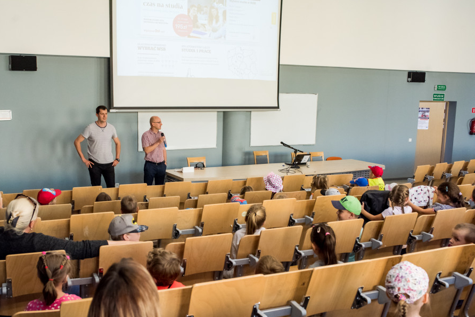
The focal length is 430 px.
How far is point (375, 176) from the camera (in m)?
6.16
